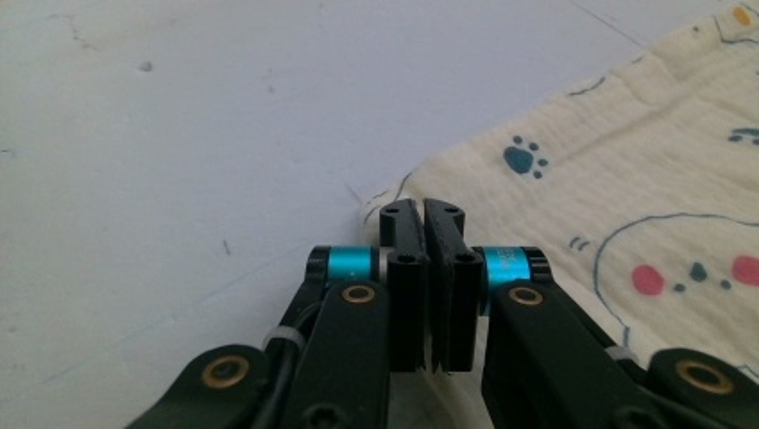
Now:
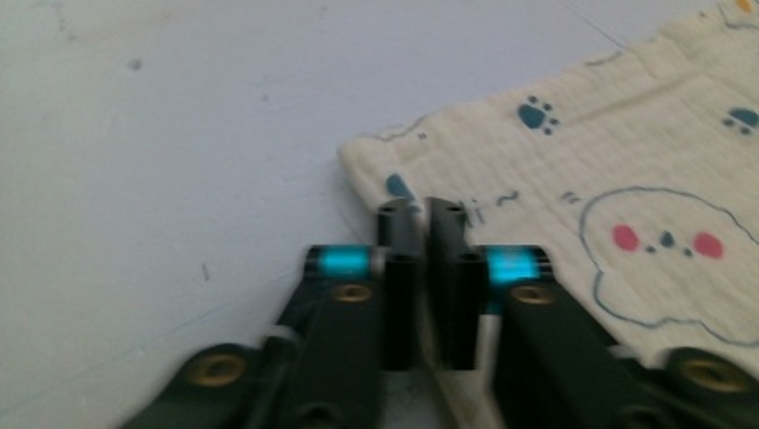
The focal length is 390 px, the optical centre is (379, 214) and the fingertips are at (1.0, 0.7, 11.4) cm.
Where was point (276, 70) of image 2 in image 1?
[279, 64]
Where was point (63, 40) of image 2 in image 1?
[78, 48]
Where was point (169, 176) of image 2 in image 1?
[186, 164]
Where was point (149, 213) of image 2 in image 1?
[170, 199]
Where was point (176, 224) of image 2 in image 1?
[196, 207]
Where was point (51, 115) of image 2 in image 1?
[73, 116]
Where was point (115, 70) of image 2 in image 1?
[128, 73]
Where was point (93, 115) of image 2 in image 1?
[112, 114]
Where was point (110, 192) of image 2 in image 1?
[132, 182]
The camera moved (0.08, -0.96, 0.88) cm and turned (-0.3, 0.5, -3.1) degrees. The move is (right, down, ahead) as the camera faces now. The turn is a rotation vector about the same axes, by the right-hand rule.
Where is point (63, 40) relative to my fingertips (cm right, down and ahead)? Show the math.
Match in image 1: (78, 48)
Lens distortion: small
With the camera's turn undone = (78, 48) rotated by (0.3, -0.5, 3.1) degrees = (81, 28)
Shift in x = 81 - 63 = 18 px
Pixels from centre = 81 - 379 = -298 px
Depth = (focal length * move right - pixels from centre * move ahead) / shift = (390 * 0.08 - (-298) * 0.88) / 18 = (31.2 - (-262.24)) / 18 = 293.44 / 18 = 16.3 cm
Right of the camera ≈ -13.4 cm
Down from the camera ≈ -7.4 cm
From the fingertips = (right, down, depth) - fingertips = (-13.4, -7.4, 16.3) - (1.0, 0.7, 11.4) = (-14.4, -8.1, 4.9) cm
Between the fingers? no
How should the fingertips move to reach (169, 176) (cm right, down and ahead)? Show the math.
Match in image 1: (186, 164)
Lens distortion: small
With the camera's turn undone = (186, 164) rotated by (0.3, -0.5, 3.1) degrees = (185, 151)
Shift in y = 151 - 176 = -25 px
Pixels from centre = 151 - 214 = -63 px
Depth = (focal length * move down - pixels from centre * move ahead) / shift = (390 * (-0.96) - (-63) * 0.88) / (-25) = (-374.4 - (-55.44)) / (-25) = -318.96 / (-25) = 12.8 cm
Right of the camera = (x - centre x) * depth / focal length = (169 - 379) * 12.8 / 390 = -6.9 cm
Down from the camera = (y - centre y) * depth / focal length = (176 - 214) * 12.8 / 390 = -1.2 cm
From the fingertips = (right, down, depth) - fingertips = (-6.9, -1.2, 12.8) - (1.0, 0.7, 11.4) = (-7.9, -1.9, 1.4) cm
Between the fingers? no
